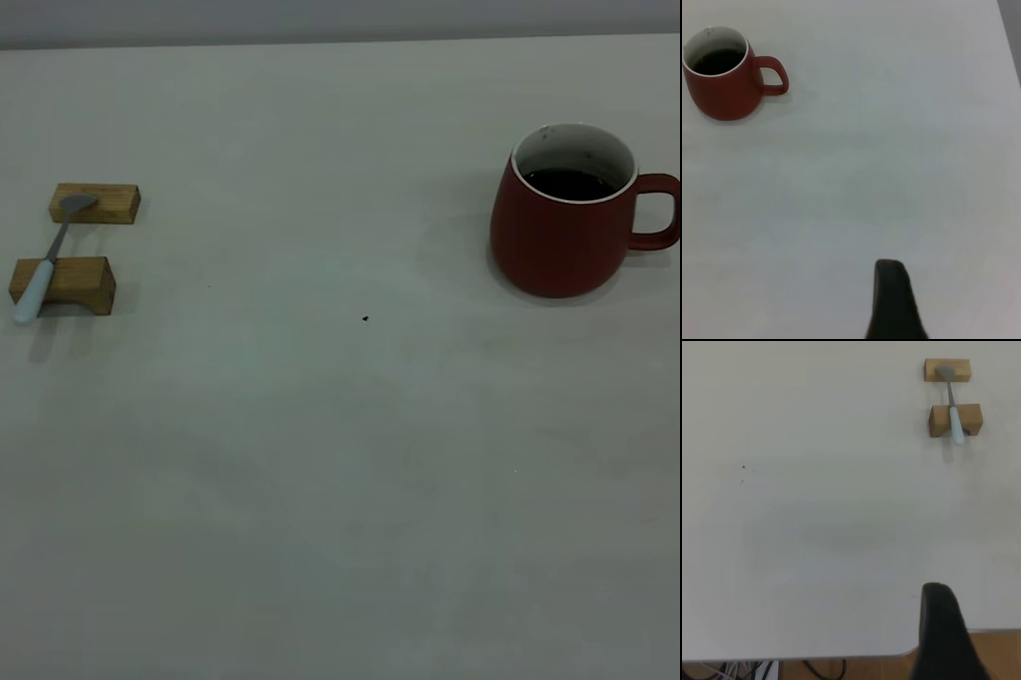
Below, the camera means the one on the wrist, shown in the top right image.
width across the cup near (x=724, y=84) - 0.095 m
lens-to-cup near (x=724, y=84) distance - 0.525 m
